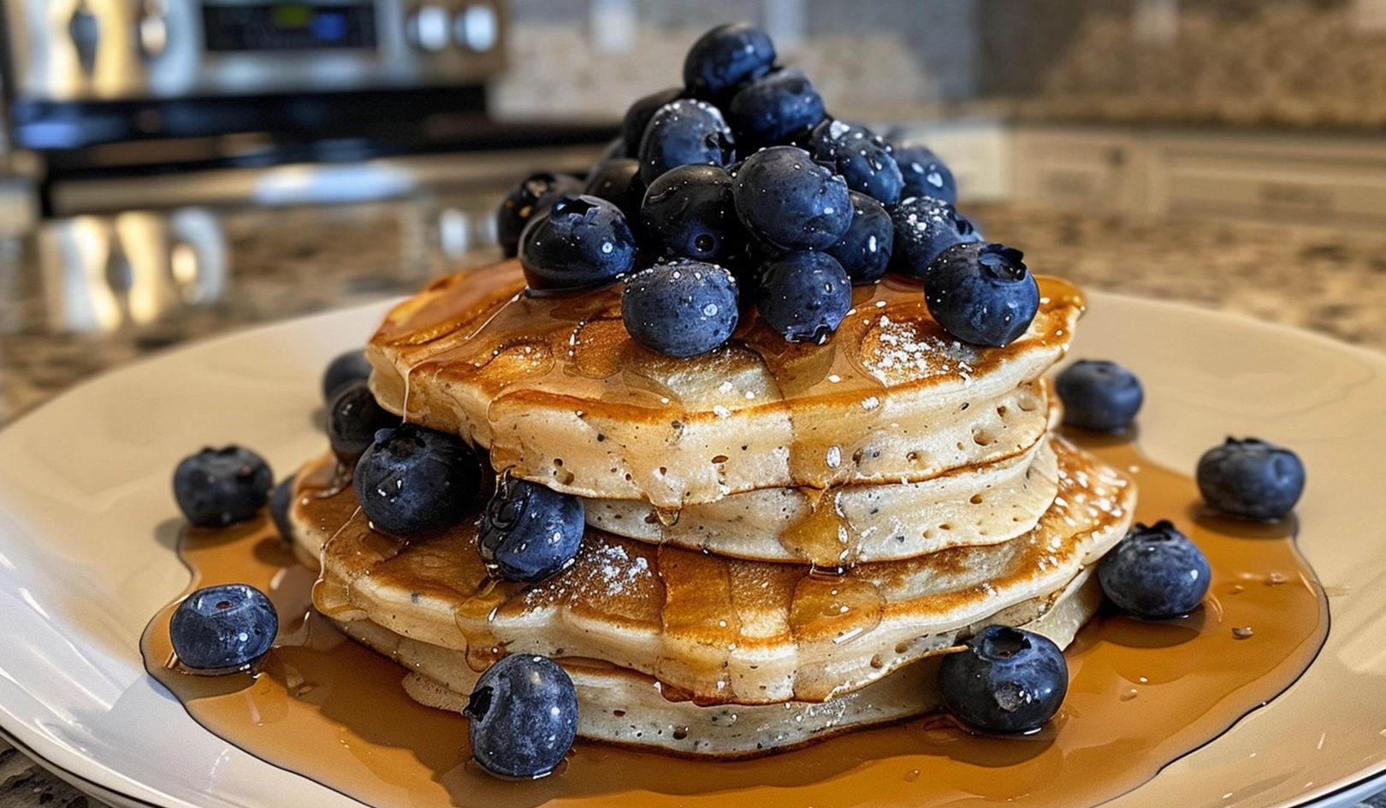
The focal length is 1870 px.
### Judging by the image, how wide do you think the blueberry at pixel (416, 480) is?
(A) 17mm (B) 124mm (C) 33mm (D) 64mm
A

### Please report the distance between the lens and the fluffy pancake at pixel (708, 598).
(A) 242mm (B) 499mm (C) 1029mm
A

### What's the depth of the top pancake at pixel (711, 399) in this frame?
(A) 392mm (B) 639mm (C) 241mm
C

